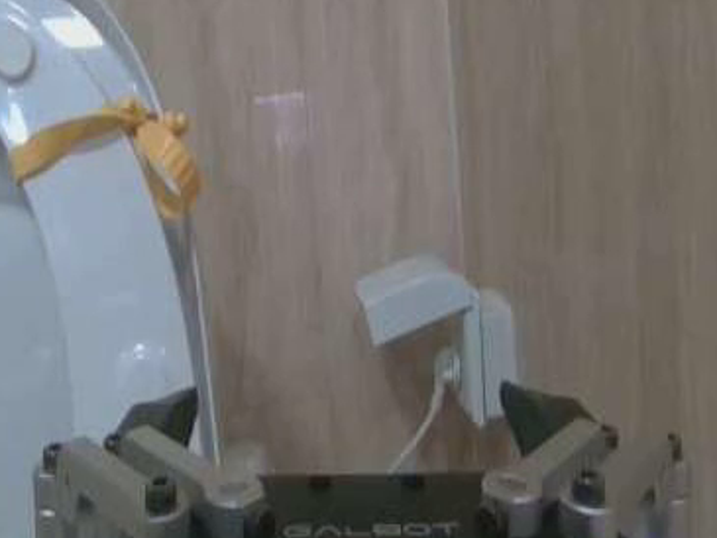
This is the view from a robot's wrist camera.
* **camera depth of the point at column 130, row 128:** 0.406 metres
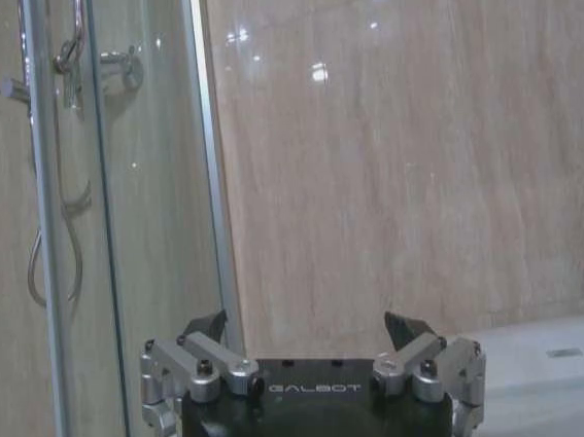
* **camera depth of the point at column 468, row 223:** 0.713 metres
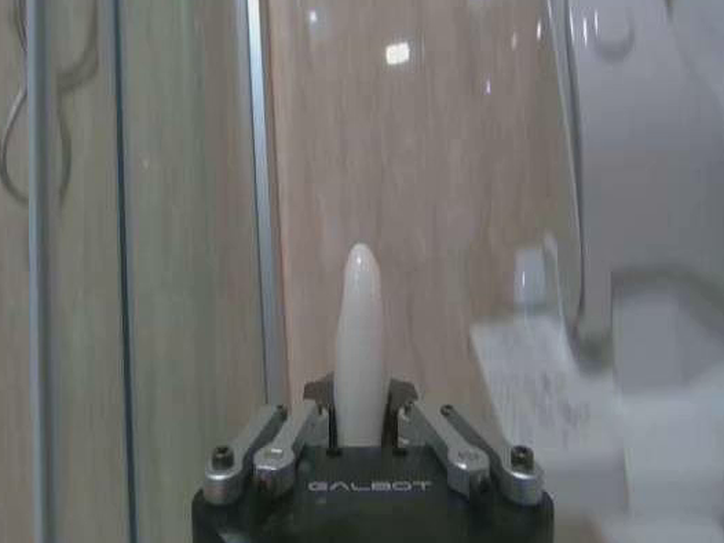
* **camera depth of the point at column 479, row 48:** 0.754 metres
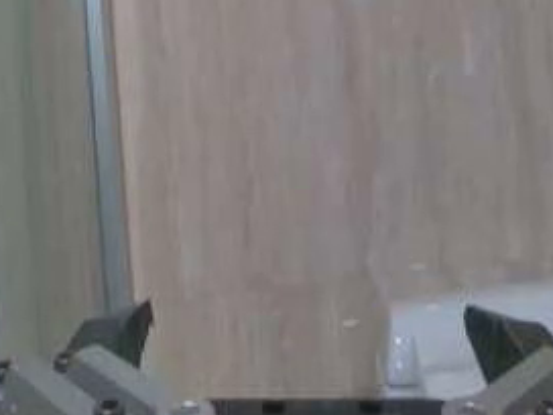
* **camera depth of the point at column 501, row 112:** 0.943 metres
